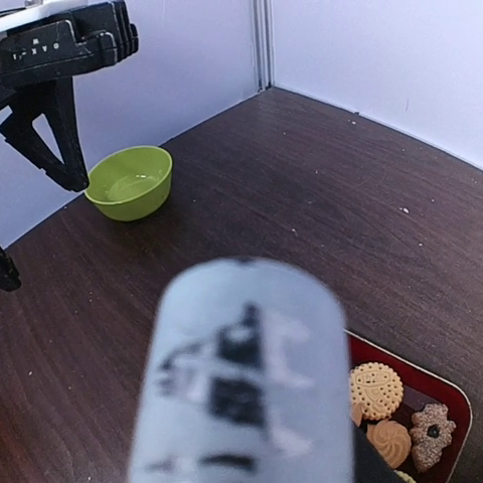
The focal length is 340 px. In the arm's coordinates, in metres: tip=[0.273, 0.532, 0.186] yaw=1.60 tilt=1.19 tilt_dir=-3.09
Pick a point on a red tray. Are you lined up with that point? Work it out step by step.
Red tray: pixel (425, 387)
Spot straight below the gripper: (277, 471)
Gap right in the image ≈ 0.123 m
Gap up in the image ≈ 0.053 m
Image right, in the arm's axes = (cos(yaw), sin(yaw)) = (cos(1.60), sin(1.60)) = (-0.029, 1.000)
Image up, in the arm's axes = (-sin(yaw), cos(yaw)) = (-1.000, -0.029)
Move = gap right * image right + gap up * image up = 0.123 * (-0.029, 1.000) + 0.053 * (-1.000, -0.029) = (-0.057, 0.121) m
New position = tip + move = (0.273, 0.532) + (-0.057, 0.121) = (0.216, 0.653) m
Distance to move = sqrt((-0.057)^2 + 0.121^2) = 0.134 m
Lined up (within 0.02 m)? 0.134 >= 0.02, so no
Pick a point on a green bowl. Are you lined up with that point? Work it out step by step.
Green bowl: pixel (129, 186)
Spot straight below the gripper: (277, 471)
Gap right in the image ≈ -0.181 m
Gap up in the image ≈ 0.321 m
Image right, in the arm's axes = (cos(yaw), sin(yaw)) = (cos(1.60), sin(1.60)) = (-0.029, 1.000)
Image up, in the arm's axes = (-sin(yaw), cos(yaw)) = (-1.000, -0.029)
Move = gap right * image right + gap up * image up = -0.181 * (-0.029, 1.000) + 0.321 * (-1.000, -0.029) = (-0.316, -0.190) m
New position = tip + move = (0.273, 0.532) + (-0.316, -0.190) = (-0.043, 0.342) m
Distance to move = sqrt((-0.316)^2 + (-0.190)^2) = 0.369 m
Lined up (within 0.02 m)? 0.369 >= 0.02, so no
